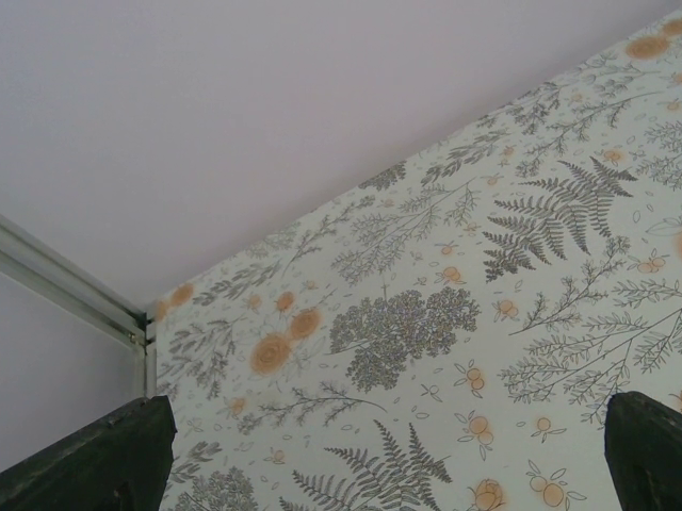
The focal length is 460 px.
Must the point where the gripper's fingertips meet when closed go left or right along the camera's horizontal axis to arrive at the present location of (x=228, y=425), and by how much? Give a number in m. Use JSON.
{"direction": "left", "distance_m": 0.104}

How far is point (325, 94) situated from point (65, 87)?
0.22 meters

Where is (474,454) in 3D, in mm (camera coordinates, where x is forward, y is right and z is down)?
(300, 89, 132)

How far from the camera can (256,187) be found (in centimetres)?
50.2

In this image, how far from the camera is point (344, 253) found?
462mm

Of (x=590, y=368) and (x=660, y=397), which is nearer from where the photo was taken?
(x=660, y=397)

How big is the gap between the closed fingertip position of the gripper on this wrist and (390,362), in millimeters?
279

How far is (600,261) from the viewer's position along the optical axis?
340mm

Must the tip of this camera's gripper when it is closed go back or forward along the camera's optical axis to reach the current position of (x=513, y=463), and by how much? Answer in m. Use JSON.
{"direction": "forward", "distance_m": 0.191}

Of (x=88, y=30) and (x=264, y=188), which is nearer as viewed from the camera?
(x=88, y=30)

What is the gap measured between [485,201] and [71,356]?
0.42m

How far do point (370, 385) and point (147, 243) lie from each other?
0.977 feet

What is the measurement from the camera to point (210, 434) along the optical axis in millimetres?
399

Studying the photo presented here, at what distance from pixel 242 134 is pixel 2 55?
188 millimetres

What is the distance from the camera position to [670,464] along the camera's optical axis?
0.07 m

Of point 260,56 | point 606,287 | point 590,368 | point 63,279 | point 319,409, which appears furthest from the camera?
point 63,279

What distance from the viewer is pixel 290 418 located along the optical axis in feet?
1.23

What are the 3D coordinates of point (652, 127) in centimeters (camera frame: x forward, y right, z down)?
(39.4, 28.3, -11.7)

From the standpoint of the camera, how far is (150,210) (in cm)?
48.6

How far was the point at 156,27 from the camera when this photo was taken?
1.250ft

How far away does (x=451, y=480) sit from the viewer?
0.30 metres

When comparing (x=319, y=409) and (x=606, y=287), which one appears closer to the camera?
(x=606, y=287)

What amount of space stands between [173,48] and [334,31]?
0.14 metres

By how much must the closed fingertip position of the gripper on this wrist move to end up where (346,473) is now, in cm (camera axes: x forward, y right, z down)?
(23.5, -0.5, 12.1)

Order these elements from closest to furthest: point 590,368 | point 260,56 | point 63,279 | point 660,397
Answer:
point 660,397, point 590,368, point 260,56, point 63,279

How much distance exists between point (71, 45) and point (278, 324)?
0.930ft

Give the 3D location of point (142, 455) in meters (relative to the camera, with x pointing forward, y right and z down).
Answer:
(0.088, -0.037, 0.037)
